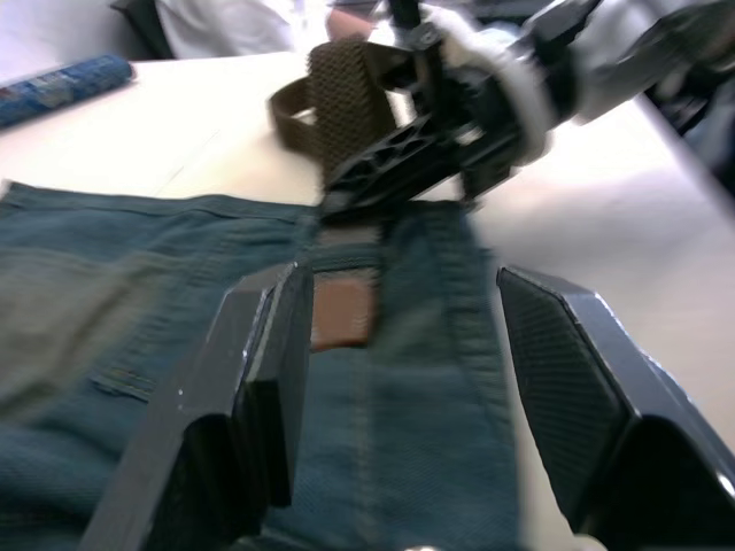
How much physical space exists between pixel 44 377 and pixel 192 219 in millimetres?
138

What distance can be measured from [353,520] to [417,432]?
3.5 centimetres

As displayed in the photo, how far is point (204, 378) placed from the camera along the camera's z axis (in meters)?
0.060

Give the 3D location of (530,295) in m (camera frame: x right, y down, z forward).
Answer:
(0.031, 0.004, 0.083)

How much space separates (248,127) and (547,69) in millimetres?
305

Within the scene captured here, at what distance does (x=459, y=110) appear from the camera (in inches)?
8.57

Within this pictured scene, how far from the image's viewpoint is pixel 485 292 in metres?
0.196

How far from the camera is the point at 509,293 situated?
0.308 ft

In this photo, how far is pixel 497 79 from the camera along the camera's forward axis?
0.675 feet

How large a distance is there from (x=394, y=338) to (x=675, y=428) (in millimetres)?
135

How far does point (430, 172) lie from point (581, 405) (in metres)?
0.181

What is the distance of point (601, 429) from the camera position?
59mm

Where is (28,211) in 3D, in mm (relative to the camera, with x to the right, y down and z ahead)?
(-266, -47, 361)

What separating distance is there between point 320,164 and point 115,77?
0.508 meters

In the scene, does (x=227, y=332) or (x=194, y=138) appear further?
(x=194, y=138)

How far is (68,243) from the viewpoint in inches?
12.42

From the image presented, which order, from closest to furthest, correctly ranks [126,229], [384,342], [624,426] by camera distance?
[624,426]
[384,342]
[126,229]

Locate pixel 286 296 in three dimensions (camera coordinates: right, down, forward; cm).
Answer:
(-1.2, 0.4, 7.3)

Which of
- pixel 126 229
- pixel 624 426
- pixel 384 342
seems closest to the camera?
pixel 624 426

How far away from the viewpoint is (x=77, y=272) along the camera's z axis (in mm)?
286

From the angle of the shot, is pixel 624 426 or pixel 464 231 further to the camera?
pixel 464 231

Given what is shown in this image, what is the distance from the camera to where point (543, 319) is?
0.076 metres
